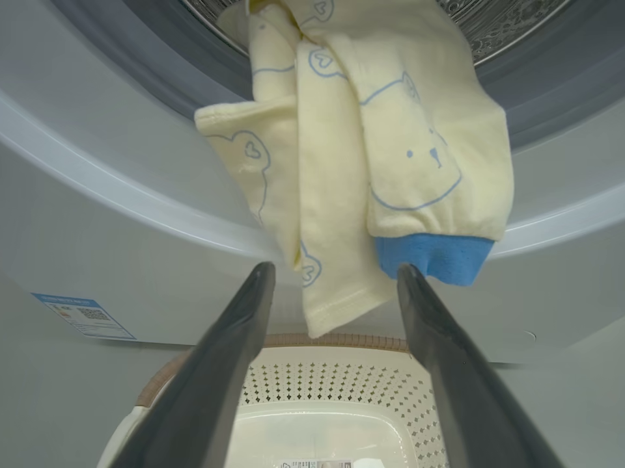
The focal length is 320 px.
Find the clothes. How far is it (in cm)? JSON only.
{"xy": [375, 150], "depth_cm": 14.2}
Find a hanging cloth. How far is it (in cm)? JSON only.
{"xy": [323, 305], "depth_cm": 17.8}
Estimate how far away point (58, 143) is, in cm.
17.7
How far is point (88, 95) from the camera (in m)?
0.162
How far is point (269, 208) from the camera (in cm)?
18.7
